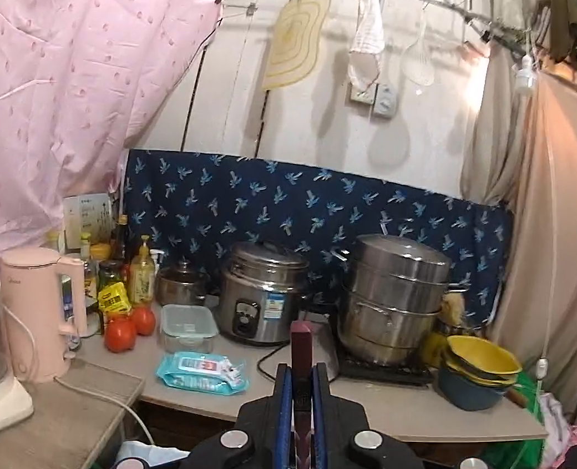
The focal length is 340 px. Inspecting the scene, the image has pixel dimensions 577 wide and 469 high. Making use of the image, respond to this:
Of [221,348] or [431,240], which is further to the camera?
[431,240]

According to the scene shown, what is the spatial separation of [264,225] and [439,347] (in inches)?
27.88

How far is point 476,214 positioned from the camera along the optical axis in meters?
1.121

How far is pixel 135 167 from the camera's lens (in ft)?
3.791

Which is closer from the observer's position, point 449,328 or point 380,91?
point 449,328

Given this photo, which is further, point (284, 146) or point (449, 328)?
point (284, 146)

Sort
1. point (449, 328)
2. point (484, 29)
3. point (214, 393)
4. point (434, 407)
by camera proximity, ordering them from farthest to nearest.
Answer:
point (484, 29) → point (449, 328) → point (434, 407) → point (214, 393)

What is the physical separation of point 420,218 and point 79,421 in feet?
3.797

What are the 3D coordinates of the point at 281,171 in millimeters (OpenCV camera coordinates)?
(-26, -214, 1139)

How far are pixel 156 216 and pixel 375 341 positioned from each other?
0.876m

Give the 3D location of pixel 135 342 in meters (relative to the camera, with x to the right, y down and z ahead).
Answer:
(-0.396, 0.263, 0.777)

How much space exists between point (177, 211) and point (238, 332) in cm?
52.3

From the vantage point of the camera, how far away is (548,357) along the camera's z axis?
3.449 ft

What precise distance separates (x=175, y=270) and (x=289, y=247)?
0.401 meters

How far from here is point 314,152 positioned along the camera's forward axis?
124.6 centimetres

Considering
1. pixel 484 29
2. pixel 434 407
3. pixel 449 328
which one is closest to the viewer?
pixel 434 407

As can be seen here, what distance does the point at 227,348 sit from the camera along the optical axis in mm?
882

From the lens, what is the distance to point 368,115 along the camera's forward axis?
1.225 meters

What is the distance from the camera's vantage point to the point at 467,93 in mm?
1205

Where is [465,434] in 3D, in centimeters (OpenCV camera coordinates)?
(42.9, 46.6, 63.3)

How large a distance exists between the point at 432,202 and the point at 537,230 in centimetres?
41.8

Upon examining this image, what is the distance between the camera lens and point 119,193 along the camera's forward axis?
3.850 ft

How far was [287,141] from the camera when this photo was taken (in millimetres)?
1241
